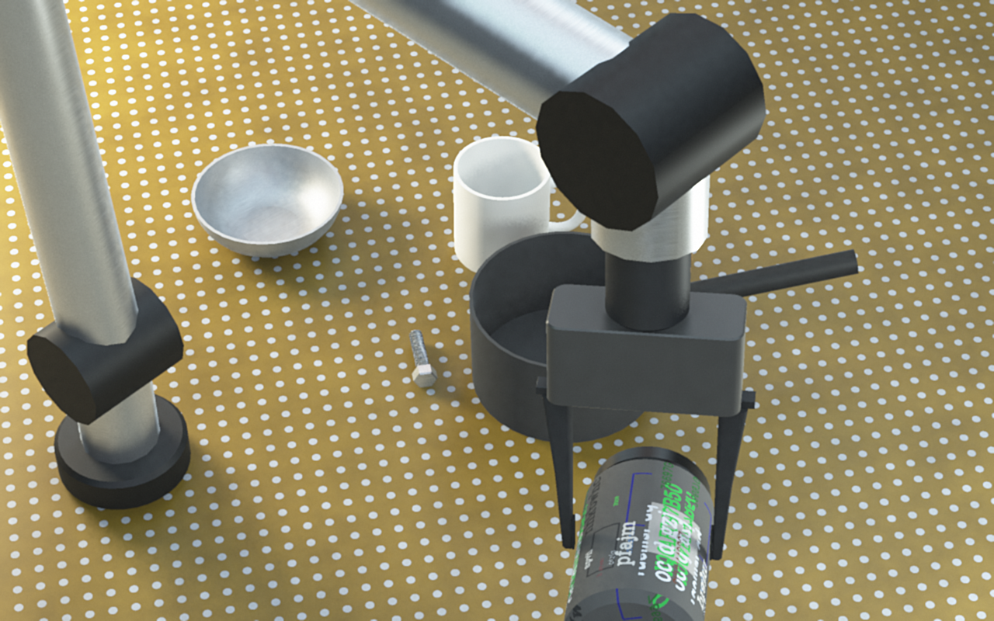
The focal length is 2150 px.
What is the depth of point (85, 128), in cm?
158.4
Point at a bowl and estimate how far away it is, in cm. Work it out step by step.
Location: (267, 199)
Edges: (192, 200), (342, 200)
Size in pixels = 342 - 192 = 150 px
Physical size ~ 14.1 cm
Distance from the camera = focal length * physical size / size in pixels = 2150 * 14.1 / 150 = 202.1 cm
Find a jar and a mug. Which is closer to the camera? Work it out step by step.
Jar: pixel (643, 540), depth ~ 130.0 cm
Mug: pixel (497, 216), depth ~ 194.8 cm
Compare the depths: 130.0 < 194.8
Closer to the camera: jar
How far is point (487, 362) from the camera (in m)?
1.835
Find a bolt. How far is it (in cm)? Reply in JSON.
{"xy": [423, 367], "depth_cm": 189.3}
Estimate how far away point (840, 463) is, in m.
1.840
